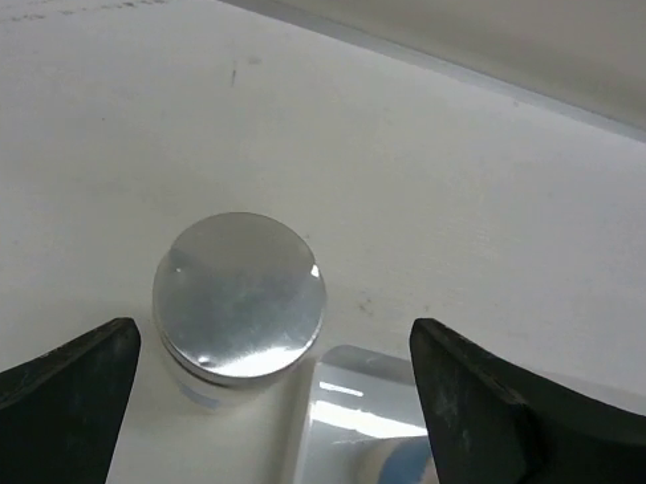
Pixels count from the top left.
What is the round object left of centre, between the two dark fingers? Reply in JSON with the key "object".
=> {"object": "a small container with a shiny silver lid"}
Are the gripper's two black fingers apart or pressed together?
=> The two black fingers are apart.
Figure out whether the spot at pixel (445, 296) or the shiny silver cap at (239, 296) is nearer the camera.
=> The shiny silver cap at (239, 296).
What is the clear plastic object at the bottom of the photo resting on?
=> It is resting on a white surface.
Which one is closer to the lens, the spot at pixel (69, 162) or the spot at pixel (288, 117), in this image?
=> Pretty sure it's the spot at pixel (69, 162).
